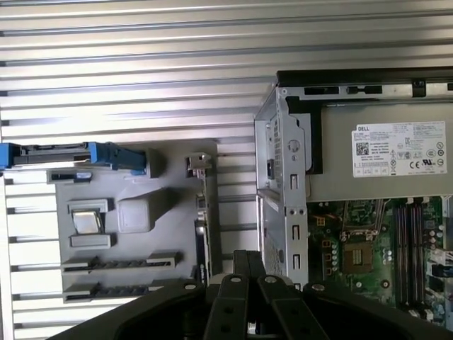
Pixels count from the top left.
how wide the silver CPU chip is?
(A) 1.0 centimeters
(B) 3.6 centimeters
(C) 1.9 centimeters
(B) 3.6 centimeters

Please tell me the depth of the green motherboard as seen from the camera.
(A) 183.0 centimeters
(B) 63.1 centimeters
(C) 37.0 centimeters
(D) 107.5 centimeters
(C) 37.0 centimeters

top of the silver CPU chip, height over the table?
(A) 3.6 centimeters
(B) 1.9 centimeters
(B) 1.9 centimeters

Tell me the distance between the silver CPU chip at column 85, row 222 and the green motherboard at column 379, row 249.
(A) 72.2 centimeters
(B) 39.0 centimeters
(B) 39.0 centimeters

